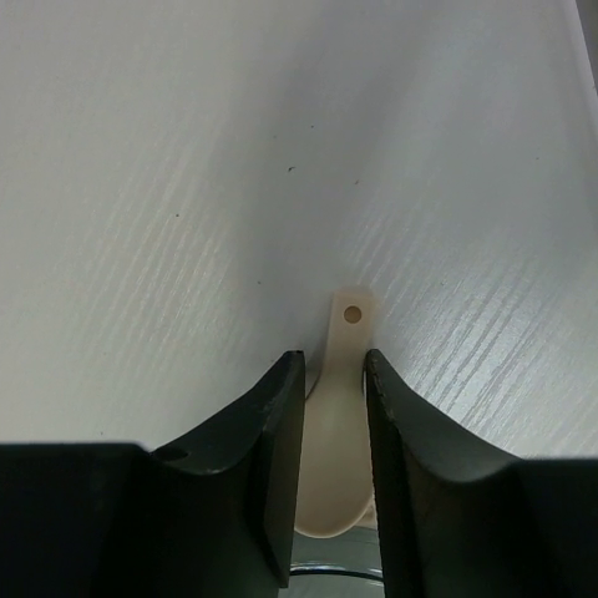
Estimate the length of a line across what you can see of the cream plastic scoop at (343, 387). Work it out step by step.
True size ≈ 7.7 cm
Edges: (331, 536), (351, 290)
Size in pixels = √((351 - 331)² + (536 - 290)²) = 247 px
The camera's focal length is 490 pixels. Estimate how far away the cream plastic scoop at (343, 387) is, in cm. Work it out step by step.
Depth = focal length · true size / size in pixels = 490 · 7.7 / 247 = 15.3 cm
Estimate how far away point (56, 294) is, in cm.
14.5
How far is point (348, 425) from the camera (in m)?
0.15
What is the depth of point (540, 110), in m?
0.13
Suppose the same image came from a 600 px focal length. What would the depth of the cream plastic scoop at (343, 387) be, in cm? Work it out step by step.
Depth = focal length · true size / size in pixels = 600 · 7.7 / 247 = 18.7 cm
